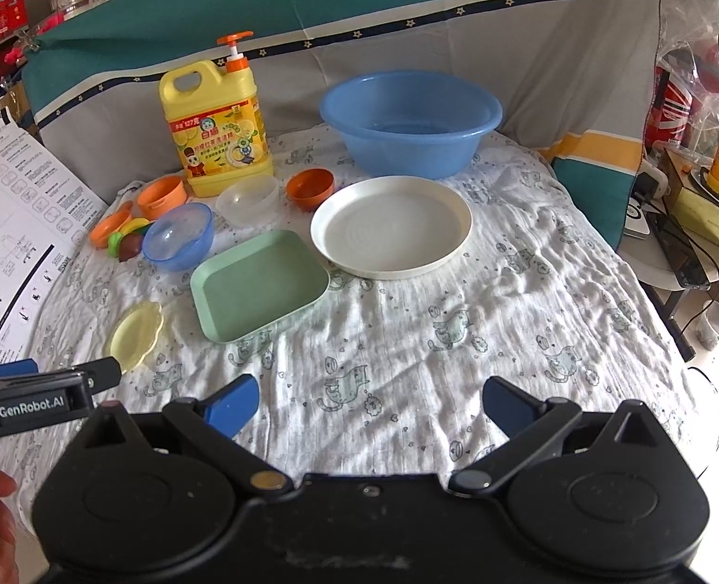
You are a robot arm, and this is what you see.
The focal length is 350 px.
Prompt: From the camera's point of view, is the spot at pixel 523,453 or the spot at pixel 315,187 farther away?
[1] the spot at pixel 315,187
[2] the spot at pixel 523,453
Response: [1] the spot at pixel 315,187

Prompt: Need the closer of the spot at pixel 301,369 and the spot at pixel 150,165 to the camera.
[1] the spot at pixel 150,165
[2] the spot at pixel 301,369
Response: [2] the spot at pixel 301,369

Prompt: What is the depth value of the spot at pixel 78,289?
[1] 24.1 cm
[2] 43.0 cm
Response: [2] 43.0 cm

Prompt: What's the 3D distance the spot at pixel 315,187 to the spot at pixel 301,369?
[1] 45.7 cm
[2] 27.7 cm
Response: [2] 27.7 cm

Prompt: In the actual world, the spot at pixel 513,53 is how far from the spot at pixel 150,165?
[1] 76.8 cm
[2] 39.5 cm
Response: [1] 76.8 cm

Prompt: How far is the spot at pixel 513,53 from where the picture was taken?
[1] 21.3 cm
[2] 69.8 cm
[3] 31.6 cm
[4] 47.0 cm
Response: [4] 47.0 cm

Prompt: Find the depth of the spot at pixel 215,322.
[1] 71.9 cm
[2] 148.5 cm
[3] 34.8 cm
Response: [3] 34.8 cm

